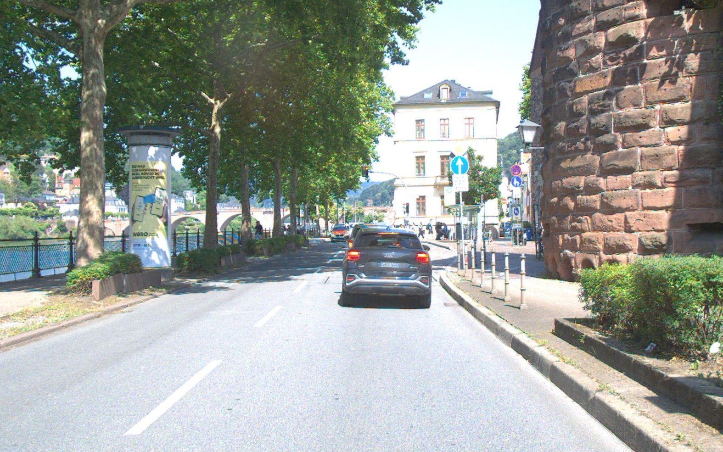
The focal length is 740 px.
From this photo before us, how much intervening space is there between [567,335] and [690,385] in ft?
11.6

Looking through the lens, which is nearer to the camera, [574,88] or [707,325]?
[707,325]

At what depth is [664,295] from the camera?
22.0ft

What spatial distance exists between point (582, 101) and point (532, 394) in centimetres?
1125

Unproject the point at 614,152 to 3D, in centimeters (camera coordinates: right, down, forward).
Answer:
(556, -154, 1608)

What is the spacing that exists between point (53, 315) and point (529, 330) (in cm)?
911

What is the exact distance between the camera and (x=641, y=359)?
21.9 ft

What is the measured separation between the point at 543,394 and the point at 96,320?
9.71 metres

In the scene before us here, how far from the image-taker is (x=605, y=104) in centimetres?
1621

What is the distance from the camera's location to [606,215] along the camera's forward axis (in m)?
16.2

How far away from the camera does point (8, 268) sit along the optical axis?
20.4 metres

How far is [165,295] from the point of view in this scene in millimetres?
18508

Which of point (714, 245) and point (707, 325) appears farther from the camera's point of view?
point (714, 245)

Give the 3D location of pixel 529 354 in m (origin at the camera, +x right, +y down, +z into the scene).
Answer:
(2.04, 1.49, 8.90)

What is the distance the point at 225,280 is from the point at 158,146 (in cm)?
433

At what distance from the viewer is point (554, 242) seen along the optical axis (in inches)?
713

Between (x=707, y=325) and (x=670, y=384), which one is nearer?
(x=670, y=384)

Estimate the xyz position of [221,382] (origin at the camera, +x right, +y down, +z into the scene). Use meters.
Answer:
(-1.39, 1.49, 7.44)

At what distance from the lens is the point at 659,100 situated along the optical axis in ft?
49.7

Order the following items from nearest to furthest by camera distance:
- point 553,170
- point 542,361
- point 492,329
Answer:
point 542,361 < point 492,329 < point 553,170

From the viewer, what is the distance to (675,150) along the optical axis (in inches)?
597

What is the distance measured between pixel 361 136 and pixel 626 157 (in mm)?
34443

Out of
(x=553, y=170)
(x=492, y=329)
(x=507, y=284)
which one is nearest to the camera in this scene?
(x=492, y=329)
